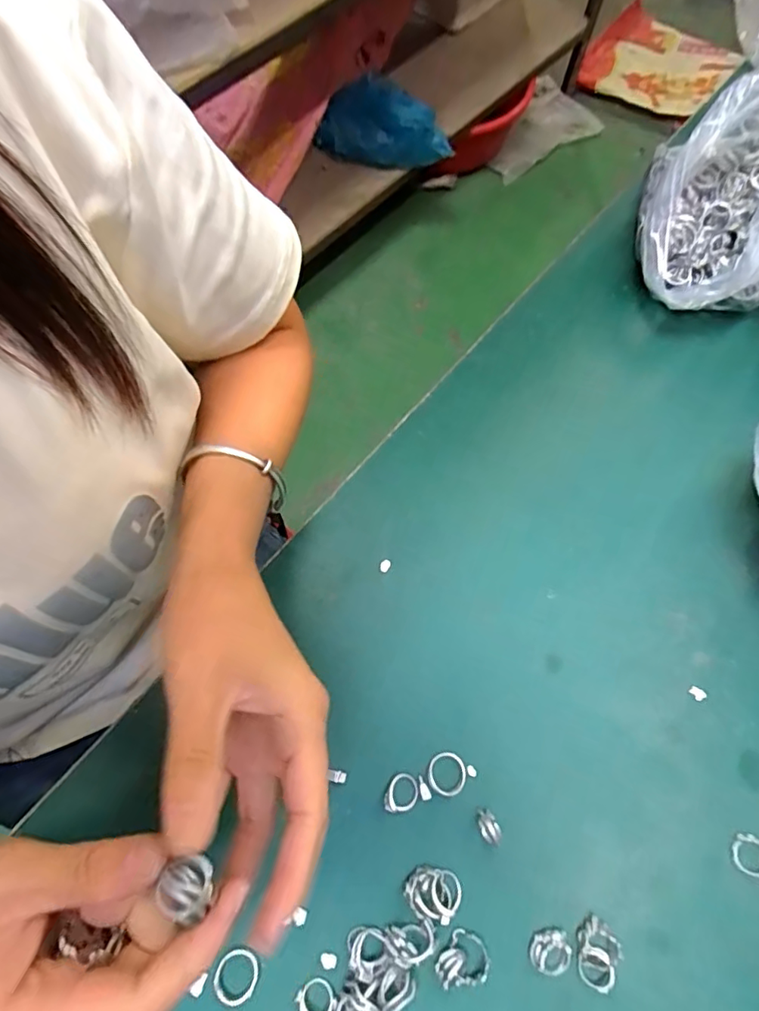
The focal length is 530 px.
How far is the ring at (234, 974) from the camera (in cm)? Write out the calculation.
Endpoints: (237, 948), (237, 1007)
Real size ≈ 3.1 cm
Apparent size = 1007 − 948 = 59 px
Depth = focal length × real size ÷ apparent size = 530 × 3.1 ÷ 59 = 27.8 cm
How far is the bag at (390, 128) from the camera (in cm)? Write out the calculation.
Endpoints: (313, 144), (450, 144)
Real size ≈ 28.0 cm
Apparent size = 450 − 313 = 137 px
Depth = focal length × real size ÷ apparent size = 530 × 28.0 ÷ 137 = 108.3 cm
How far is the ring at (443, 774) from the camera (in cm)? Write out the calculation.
Endpoints: (446, 751), (446, 798)
Real size ≈ 2.7 cm
Apparent size = 798 − 751 = 47 px
Depth = focal length × real size ÷ apparent size = 530 × 2.7 ÷ 47 = 30.4 cm
